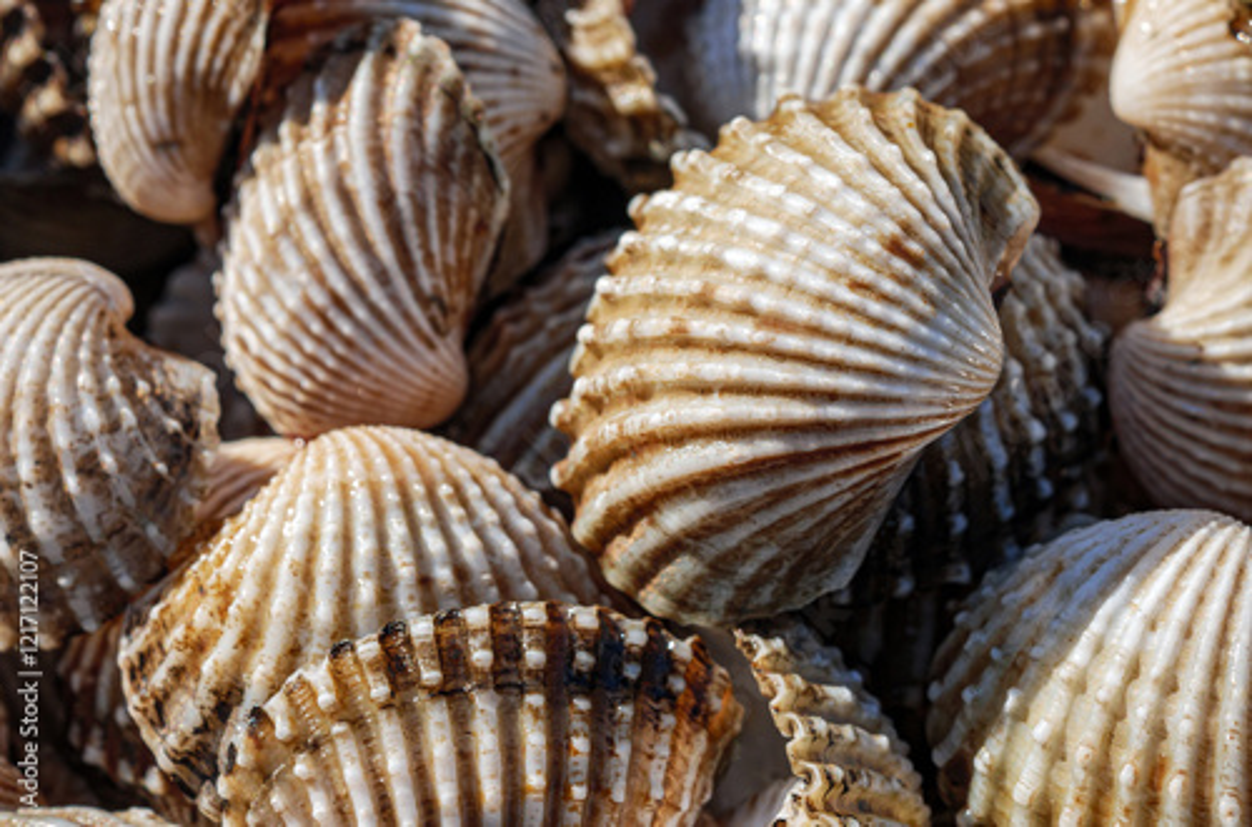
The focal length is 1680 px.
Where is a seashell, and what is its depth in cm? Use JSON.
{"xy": [785, 352], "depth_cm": 14.2}
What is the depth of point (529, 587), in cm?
15.2
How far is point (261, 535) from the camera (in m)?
0.149
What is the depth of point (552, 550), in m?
0.158
